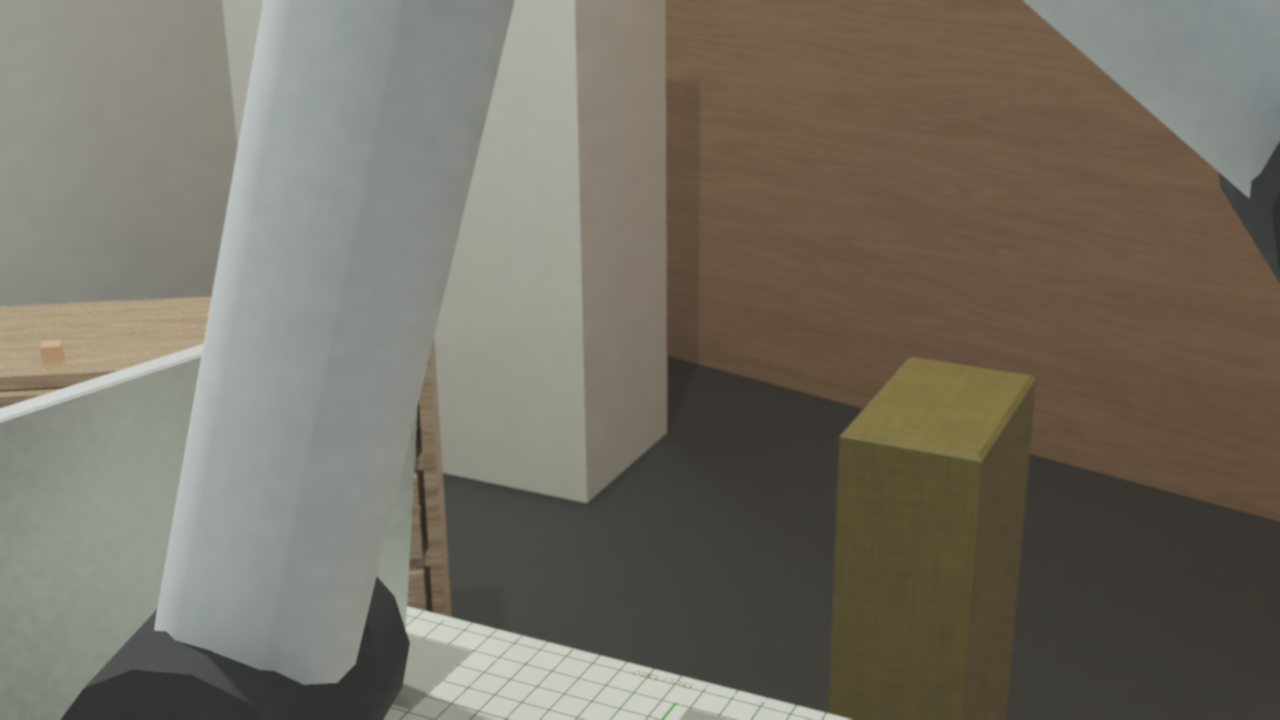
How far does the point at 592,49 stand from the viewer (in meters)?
2.476

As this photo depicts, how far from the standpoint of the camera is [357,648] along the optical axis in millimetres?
495

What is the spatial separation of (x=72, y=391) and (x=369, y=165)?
0.238 m

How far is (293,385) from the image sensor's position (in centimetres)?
42.6

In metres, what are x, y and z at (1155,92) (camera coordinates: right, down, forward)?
(0.125, -0.065, 0.380)

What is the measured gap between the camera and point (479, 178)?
2584mm

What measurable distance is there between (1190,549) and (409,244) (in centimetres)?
235.3

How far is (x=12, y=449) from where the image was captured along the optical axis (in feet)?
1.858

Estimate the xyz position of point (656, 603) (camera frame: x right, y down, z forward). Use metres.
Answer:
(0.025, 0.373, 2.395)

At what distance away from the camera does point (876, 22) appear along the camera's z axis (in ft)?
9.282

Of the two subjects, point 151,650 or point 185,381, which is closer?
point 151,650

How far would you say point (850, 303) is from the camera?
3.043m

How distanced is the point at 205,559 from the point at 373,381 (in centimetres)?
7.7

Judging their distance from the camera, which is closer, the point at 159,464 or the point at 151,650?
the point at 151,650

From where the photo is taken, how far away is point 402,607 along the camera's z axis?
0.777m

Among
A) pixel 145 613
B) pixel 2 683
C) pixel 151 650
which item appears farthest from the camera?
pixel 145 613

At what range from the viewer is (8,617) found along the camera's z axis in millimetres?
594

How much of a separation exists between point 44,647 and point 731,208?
2612 millimetres

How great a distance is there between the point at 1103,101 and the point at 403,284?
2376 millimetres

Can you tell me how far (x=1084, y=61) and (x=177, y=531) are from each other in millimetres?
2382

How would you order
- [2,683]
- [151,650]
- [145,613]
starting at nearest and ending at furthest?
[151,650] → [2,683] → [145,613]

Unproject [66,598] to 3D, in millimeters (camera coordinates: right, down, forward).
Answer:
(-225, 93, 612)
